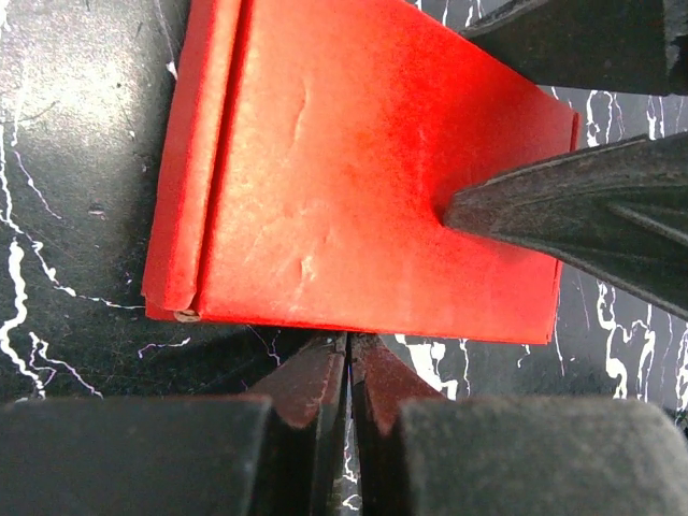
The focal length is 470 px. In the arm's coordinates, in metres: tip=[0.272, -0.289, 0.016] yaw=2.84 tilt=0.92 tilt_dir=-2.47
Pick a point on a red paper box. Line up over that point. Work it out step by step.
Red paper box: at (347, 113)
Where the gripper would land: (346, 317)
Offset right in the picture ≈ -0.021 m
Offset up in the picture ≈ 0.057 m
Picture right, in the arm's axes = (cos(yaw), sin(yaw)) = (cos(2.84), sin(2.84)) = (-0.955, 0.297)
Picture up, in the arm's axes = (-sin(yaw), cos(yaw)) = (-0.297, -0.955)
Move = offset right · picture right + offset up · picture up = -0.021 · (-0.955, 0.297) + 0.057 · (-0.297, -0.955) = (0.003, -0.061) m
New position = tip + move = (0.272, -0.289) + (0.003, -0.061) = (0.275, -0.350) m
Distance to move = √(0.003² + (-0.061)²) = 0.061 m
Lined up already (within 0.02 m)? 0.061 ≥ 0.02, so no
